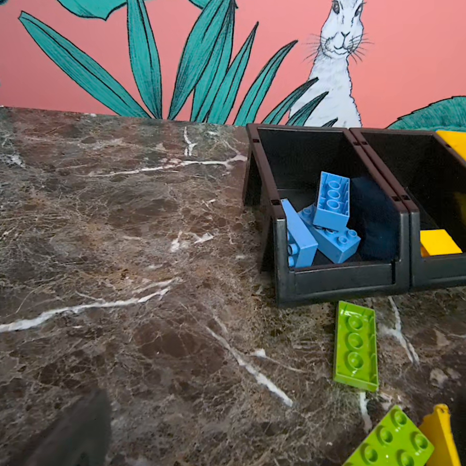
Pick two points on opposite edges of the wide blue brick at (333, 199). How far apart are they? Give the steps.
True span ≈ 5.8 cm
Endpoints: (329, 229), (338, 176)
Span in pixels = √((338 − 329)² + (229 − 176)²) = 54 px
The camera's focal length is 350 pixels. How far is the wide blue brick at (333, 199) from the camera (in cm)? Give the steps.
Distance = focal length × true span / span in pixels = 350 × 5.8 / 54 = 37.6 cm
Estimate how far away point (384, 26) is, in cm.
51.9
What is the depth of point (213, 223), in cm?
36.7
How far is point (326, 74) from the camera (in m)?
0.548
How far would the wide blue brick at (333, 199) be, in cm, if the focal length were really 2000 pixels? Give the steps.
Distance = focal length × true span / span in pixels = 2000 × 5.8 / 54 = 214.8 cm
